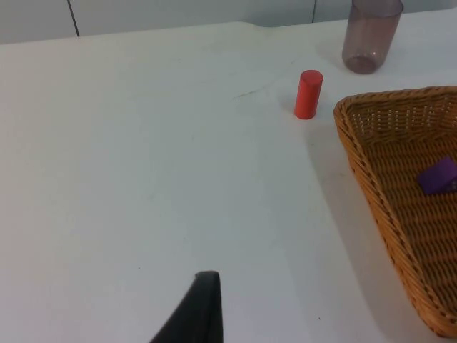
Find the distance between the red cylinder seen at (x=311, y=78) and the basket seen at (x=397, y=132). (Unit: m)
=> 0.129 meters
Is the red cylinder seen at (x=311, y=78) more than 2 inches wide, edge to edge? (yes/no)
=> no
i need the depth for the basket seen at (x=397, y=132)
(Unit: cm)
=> 56.5 centimeters
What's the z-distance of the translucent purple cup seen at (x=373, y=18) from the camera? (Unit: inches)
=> 24.5 inches
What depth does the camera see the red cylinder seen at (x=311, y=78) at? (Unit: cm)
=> 57.1 centimeters
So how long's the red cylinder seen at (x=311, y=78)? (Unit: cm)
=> 6.5 centimeters
